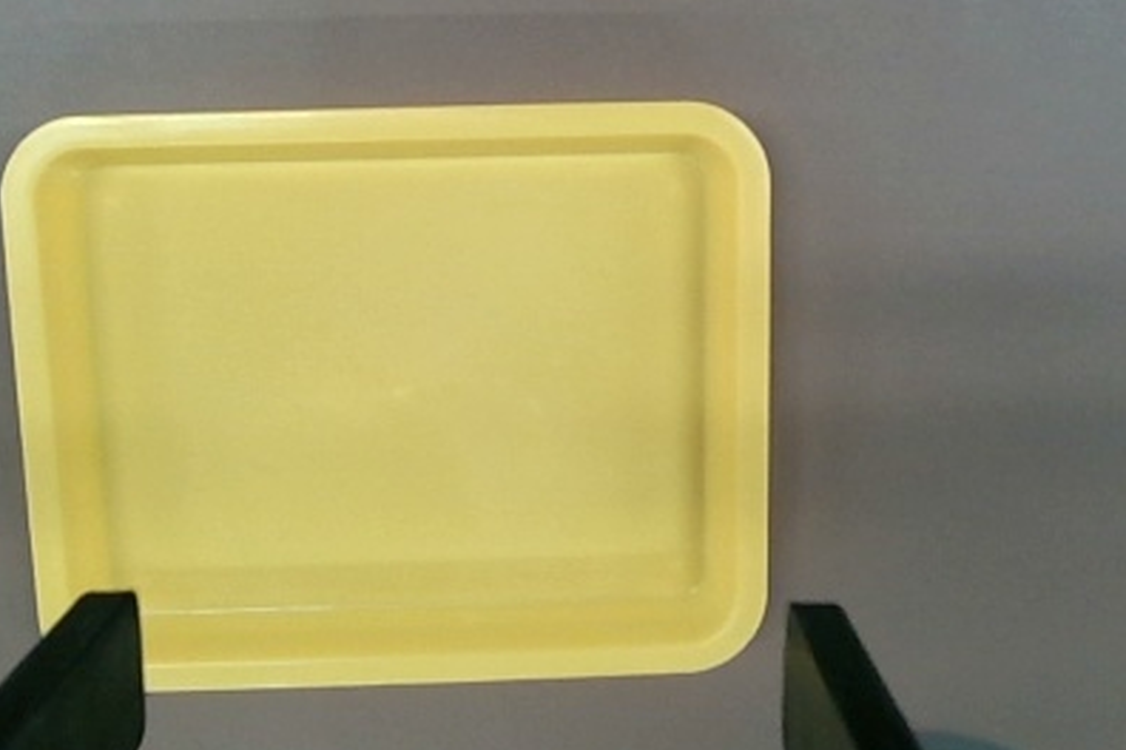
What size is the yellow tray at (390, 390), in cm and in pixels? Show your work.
Real size ≈ 32.9 cm
Edges: (20, 406), (765, 385)
Size in pixels = √((765 - 20)² + (406 - 385)²) = 745 px
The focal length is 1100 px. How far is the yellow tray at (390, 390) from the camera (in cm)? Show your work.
Depth = focal length × real size / size in pixels = 1100 × 32.9 / 745 = 48.6 cm
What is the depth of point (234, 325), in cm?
50.8
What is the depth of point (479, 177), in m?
0.503
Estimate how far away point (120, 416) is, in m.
0.512
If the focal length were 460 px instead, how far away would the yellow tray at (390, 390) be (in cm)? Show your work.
Depth = focal length × real size / size in pixels = 460 × 32.9 / 745 = 20.3 cm
